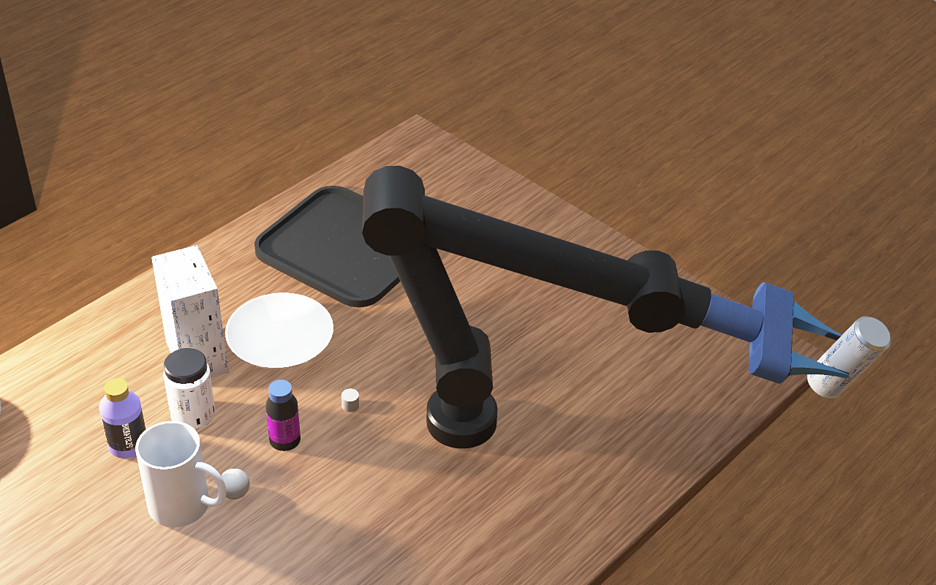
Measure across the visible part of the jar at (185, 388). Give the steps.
Real span ≈ 5.9 cm
Edge pixels: (166, 391), (211, 385)
Span in the image = √((211 - 166)² + (391 - 385)²) = 45 px
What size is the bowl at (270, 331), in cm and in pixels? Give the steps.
Real span ≈ 15.4 cm
Edge pixels: (225, 331), (333, 331)
Span in the image = 333 - 225 = 108 px
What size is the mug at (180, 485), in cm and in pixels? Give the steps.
Real span ≈ 13.4 cm
Edge pixels: (151, 426), (197, 519)
Span in the image = √((197 - 151)² + (519 - 426)²) = 104 px
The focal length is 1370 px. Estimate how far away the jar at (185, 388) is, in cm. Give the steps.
Distance from the camera = focal length · real span / span in the image = 1370 · 5.9 / 45 = 179.6 cm
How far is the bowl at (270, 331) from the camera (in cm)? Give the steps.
Distance from the camera = focal length · real span / span in the image = 1370 · 15.4 / 108 = 195.4 cm
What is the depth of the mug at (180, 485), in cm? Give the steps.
Distance from the camera = focal length · real span / span in the image = 1370 · 13.4 / 104 = 176.5 cm
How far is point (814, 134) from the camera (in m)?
3.59
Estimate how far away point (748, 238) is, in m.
3.27
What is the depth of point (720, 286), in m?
3.15
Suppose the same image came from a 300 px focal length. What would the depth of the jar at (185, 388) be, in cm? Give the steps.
Distance from the camera = focal length · real span / span in the image = 300 · 5.9 / 45 = 39.3 cm
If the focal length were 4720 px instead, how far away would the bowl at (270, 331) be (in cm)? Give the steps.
Distance from the camera = focal length · real span / span in the image = 4720 · 15.4 / 108 = 673.0 cm
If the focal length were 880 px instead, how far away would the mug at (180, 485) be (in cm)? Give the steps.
Distance from the camera = focal length · real span / span in the image = 880 · 13.4 / 104 = 113.4 cm
